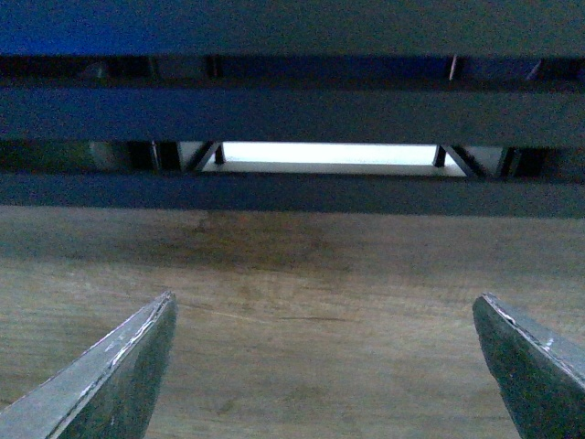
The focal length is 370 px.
Point to a brown wood-grain panel.
(292, 302)
What's the length of the vector from the spot at pixel (301, 245) to the spot at pixel (74, 240)? Round it. Tell me briefly.
My estimate is 15 cm.
